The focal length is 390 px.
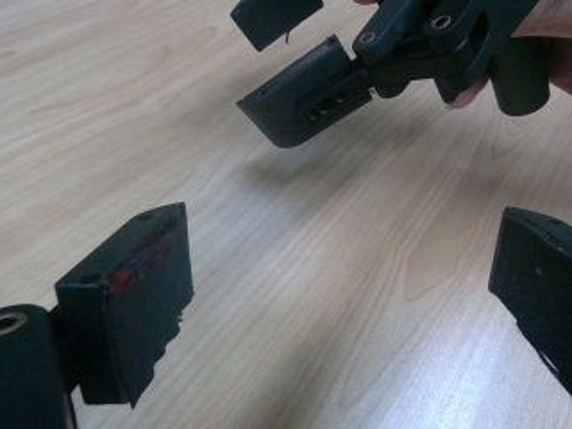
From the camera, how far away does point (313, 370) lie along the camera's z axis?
161mm

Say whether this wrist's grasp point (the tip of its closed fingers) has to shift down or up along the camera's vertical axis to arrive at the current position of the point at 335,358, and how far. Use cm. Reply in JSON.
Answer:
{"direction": "down", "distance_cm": 5.4}

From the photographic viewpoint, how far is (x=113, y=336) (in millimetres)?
59

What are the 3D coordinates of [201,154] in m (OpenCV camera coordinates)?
(-0.048, -0.034, 0.223)

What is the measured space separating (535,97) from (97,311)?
202 mm

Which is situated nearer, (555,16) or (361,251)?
(555,16)

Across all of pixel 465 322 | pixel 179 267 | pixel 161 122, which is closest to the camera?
pixel 179 267

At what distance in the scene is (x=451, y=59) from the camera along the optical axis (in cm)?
10.1

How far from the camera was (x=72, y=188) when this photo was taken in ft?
0.660

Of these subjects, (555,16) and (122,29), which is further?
(122,29)

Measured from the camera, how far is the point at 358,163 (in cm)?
23.2

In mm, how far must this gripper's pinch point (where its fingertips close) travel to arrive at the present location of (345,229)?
93

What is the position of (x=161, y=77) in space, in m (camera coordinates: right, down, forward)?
(-0.081, -0.090, 0.258)

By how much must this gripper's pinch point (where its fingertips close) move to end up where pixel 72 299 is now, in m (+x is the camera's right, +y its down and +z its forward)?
(-0.047, 0.005, -0.055)

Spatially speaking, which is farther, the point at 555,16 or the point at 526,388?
the point at 526,388

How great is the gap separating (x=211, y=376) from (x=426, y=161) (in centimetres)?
17.5

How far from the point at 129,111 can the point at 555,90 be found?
32.0 cm

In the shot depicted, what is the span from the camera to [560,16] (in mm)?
120

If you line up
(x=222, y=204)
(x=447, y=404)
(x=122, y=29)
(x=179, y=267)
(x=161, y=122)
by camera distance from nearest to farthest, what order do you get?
(x=179, y=267) < (x=447, y=404) < (x=222, y=204) < (x=161, y=122) < (x=122, y=29)

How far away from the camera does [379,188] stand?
0.223 m

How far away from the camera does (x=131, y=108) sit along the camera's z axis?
23.9cm

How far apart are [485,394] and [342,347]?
64mm

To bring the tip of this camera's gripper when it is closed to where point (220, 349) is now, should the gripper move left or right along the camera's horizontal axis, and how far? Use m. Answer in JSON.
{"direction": "left", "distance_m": 0.042}

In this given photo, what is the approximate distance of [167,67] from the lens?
10.45 inches

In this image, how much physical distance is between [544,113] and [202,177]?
257mm

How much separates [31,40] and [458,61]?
282 mm

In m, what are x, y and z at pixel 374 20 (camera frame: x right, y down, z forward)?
(0.027, -0.058, 0.115)
